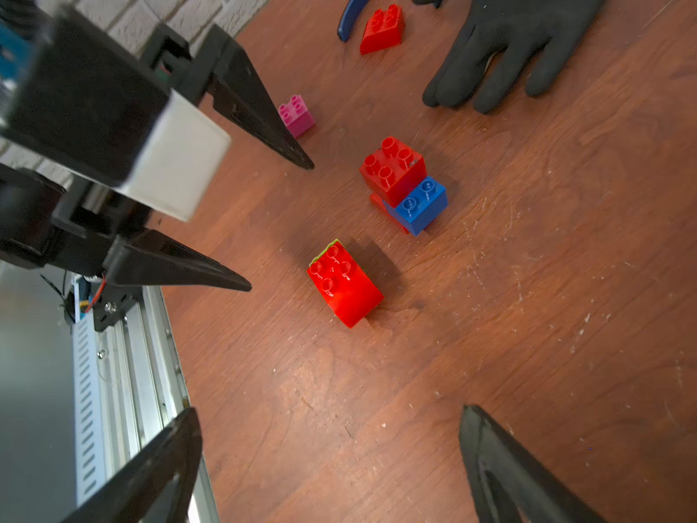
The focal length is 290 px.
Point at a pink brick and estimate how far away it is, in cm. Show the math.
Location: (296, 116)
Edge pixels: (288, 102), (305, 132)
Span in pixels = √((305 - 288)² + (132 - 102)²) = 34 px
Physical span ≈ 3.7 cm
Distance from the camera = focal length · physical span / span in pixels = 290 · 3.7 / 34 = 31.6 cm
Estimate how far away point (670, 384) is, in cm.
14.1
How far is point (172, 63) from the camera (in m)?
0.153
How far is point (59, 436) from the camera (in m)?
0.314
